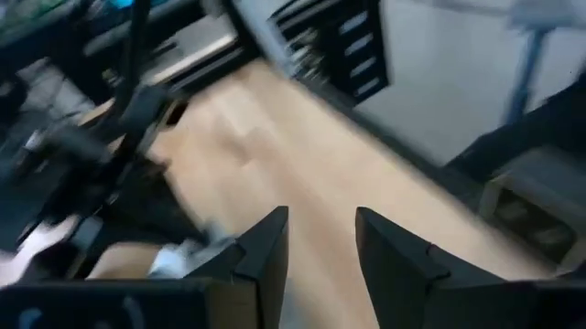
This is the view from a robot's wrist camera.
Input: Let me check the distance from the point at [255, 212] to the point at [222, 122]. Give it in millimeters. Leave out the unit.
Output: 161
Input: Let me check the distance from the point at [301, 260] to the point at [120, 175]. Give it in millimeters. Leave out the unit.
Output: 143
Input: Let me check the distance from the point at [115, 26] to the point at [108, 143]. Give it in millimeters. Leave out the unit.
Output: 612
Input: Does the camera see the point at [108, 143] at a greater distance than the point at [115, 26]?
Output: no
Input: Which one is closer up, the point at [222, 122] or the point at [255, 212]?
Output: point at [255, 212]
Input: Can you tell how far the point at [343, 270] is from the camera? Give it in millimeters. Leave out the unit.
Output: 193
Input: Depth estimate for the point at [120, 175], please. Give it in millimeters. Leave out the unit.
Output: 212
